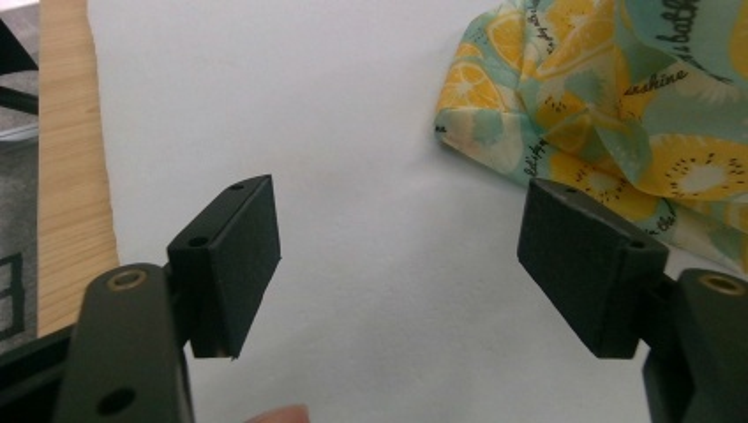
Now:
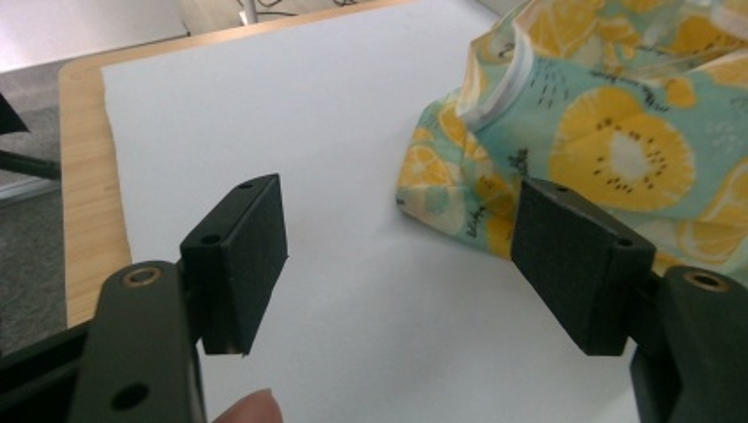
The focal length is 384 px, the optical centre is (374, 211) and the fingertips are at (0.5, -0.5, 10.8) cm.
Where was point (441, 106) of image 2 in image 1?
[492, 19]
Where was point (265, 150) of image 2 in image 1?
[275, 68]
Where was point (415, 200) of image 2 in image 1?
[460, 126]
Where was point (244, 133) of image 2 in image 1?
[250, 48]
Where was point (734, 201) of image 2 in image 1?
out of view
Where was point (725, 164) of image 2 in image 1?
out of view
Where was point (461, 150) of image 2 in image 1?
[516, 72]
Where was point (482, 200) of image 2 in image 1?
[543, 131]
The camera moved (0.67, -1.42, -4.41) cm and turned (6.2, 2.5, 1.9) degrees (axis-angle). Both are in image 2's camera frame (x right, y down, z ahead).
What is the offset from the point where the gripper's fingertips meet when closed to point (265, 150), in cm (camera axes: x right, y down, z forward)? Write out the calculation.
In image 1: (275, 68)
Lens distortion: small
Without the rotation = (275, 68) rotated by (-6.2, -2.5, -1.9) degrees = (257, 116)
Parallax in y = 116 - 150 = -34 px
Pixels from centre = 116 - 211 = -95 px
Depth = (focal length * move down - pixels from centre * move ahead) / parallax = (384 * (-1.42) - (-95) * (-4.41)) / (-34) = (-545.28 - 418.95) / (-34) = -964.23 / (-34) = 28.4 cm
Right of the camera = (x - centre x) * depth / focal length = (265 - 374) * 28.4 / 384 = -8.1 cm
Down from the camera = (y - centre y) * depth / focal length = (150 - 211) * 28.4 / 384 = -4.5 cm
Offset = (right, down, depth) - fingertips = (-8.1, -4.5, 28.4) - (0.5, -0.5, 10.8) = (-8.6, -4.0, 17.6) cm
Between the fingers? no
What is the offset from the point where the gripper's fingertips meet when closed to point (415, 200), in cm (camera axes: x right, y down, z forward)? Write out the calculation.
In image 1: (460, 126)
Lens distortion: small
Without the rotation = (460, 126) rotated by (-6.2, -2.5, -1.9) degrees = (439, 167)
Parallax in y = 167 - 200 = -33 px
Pixels from centre = 167 - 211 = -44 px
Depth = (focal length * move down - pixels from centre * move ahead) / parallax = (384 * (-1.42) - (-44) * (-4.41)) / (-33) = (-545.28 - 194.04) / (-33) = -739.32 / (-33) = 22.4 cm
Right of the camera = (x - centre x) * depth / focal length = (415 - 374) * 22.4 / 384 = 2.4 cm
Down from the camera = (y - centre y) * depth / focal length = (200 - 211) * 22.4 / 384 = -0.6 cm
Offset = (right, down, depth) - fingertips = (2.4, -0.6, 22.4) - (0.5, -0.5, 10.8) = (1.9, -0.1, 11.6) cm
Between the fingers? no
